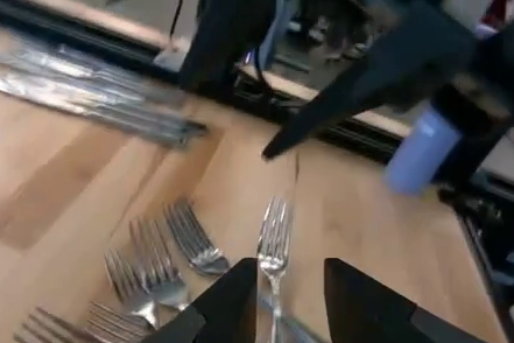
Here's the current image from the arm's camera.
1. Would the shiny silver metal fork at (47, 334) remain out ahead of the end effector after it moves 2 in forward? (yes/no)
Yes
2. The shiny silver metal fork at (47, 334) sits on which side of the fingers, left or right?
left
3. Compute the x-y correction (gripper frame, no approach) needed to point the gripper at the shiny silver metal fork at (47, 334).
5.4 in to the left, 3.6 in down
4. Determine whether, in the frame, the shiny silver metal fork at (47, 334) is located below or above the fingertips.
Below
